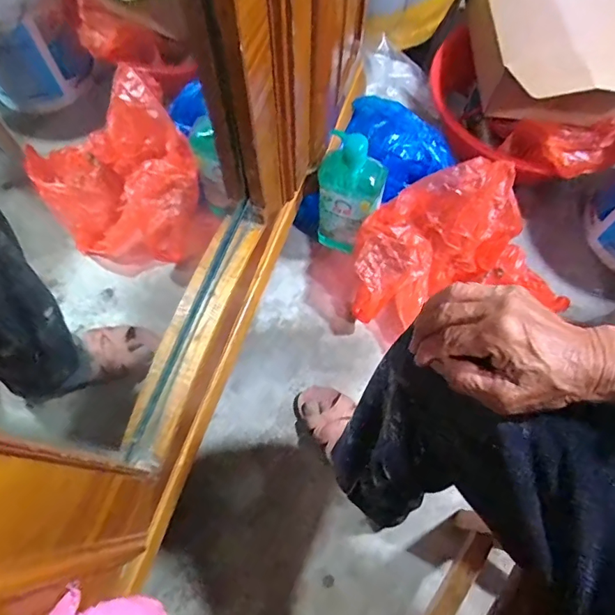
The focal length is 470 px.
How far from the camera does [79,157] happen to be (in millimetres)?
874

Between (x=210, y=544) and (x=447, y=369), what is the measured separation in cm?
53.5

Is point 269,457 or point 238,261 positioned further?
point 269,457

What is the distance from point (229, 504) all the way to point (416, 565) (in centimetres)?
28.7

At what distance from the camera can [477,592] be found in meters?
0.66

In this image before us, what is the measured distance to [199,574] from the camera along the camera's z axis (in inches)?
26.49

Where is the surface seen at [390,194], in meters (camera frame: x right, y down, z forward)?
(0.139, -0.187, 0.781)

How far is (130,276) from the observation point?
85.5 centimetres

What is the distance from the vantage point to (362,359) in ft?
2.68

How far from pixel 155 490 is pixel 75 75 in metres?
0.82

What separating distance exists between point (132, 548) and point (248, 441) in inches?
10.99

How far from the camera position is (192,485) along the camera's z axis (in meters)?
0.72

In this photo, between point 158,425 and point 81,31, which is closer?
point 158,425

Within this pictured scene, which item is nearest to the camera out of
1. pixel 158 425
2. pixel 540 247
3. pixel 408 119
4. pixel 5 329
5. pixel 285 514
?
pixel 158 425

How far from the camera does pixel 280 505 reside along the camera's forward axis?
0.72 meters

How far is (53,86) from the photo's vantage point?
0.92 meters

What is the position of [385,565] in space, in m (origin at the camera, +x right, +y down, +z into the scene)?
(0.112, 0.371, 0.675)

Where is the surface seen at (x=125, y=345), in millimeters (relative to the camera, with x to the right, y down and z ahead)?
(-301, 63, 777)

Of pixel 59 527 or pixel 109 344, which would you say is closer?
pixel 59 527

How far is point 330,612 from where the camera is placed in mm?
658

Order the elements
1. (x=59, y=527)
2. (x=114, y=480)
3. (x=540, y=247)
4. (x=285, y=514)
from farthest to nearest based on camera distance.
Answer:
(x=540, y=247) → (x=285, y=514) → (x=114, y=480) → (x=59, y=527)

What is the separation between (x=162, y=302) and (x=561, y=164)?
719 mm

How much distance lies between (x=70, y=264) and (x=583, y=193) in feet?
3.08
